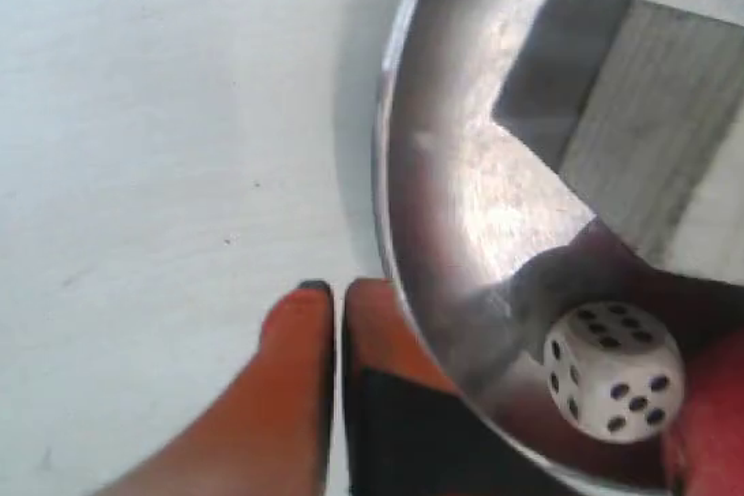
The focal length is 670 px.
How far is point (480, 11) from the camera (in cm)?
15.3
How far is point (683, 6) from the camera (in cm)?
16.2
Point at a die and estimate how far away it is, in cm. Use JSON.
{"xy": [611, 368], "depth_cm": 17.4}
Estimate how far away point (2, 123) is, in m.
0.150
